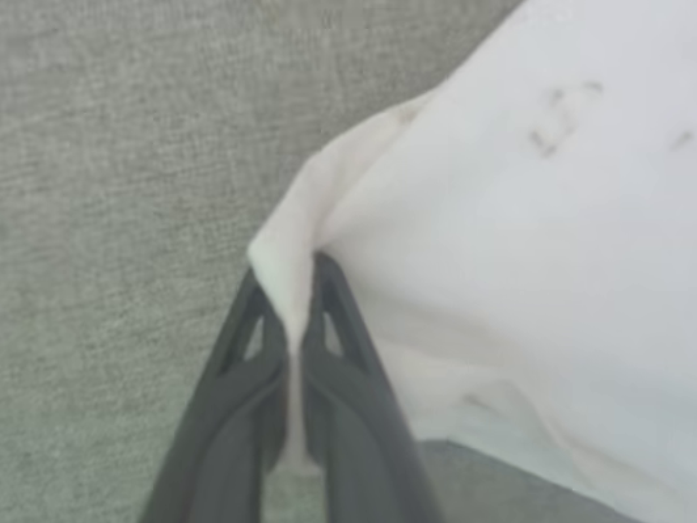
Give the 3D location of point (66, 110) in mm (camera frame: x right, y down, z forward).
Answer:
(-58, -31, 127)

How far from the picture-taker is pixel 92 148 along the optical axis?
127 millimetres

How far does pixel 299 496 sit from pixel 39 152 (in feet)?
0.282

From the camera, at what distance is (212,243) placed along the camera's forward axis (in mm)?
125

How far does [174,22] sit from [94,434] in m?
0.085

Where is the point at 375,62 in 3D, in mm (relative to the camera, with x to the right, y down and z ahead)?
(5, -40, 126)

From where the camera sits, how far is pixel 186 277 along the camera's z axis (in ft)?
0.409

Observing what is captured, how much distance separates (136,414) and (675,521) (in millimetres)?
102

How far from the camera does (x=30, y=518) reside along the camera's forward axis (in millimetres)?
124

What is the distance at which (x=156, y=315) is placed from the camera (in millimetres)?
125

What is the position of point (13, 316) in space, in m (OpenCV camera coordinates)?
(-0.067, 0.011, 0.125)

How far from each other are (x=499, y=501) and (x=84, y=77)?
0.386 feet

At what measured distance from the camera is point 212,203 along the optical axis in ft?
0.411

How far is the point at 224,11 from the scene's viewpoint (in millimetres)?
128

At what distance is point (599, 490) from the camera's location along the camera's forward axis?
118 millimetres

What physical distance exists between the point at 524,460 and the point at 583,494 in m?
0.013

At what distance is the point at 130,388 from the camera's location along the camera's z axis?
0.124 meters
